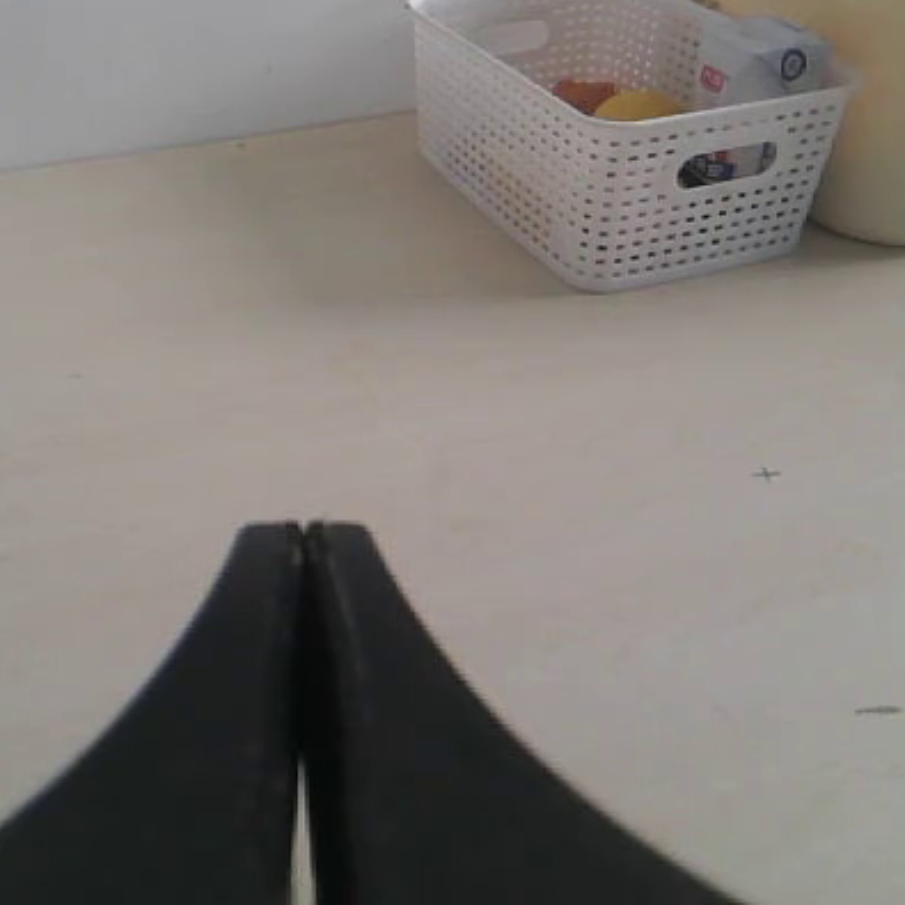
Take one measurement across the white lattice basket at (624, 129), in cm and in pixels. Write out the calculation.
Real size ≈ 21.9 cm
Opposite edges: (417, 65), (810, 206)
Size in the image = √((810 - 417)² + (206 - 65)²) = 418 px
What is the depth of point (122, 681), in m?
0.350
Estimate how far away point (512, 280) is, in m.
0.556
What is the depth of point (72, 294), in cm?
55.2
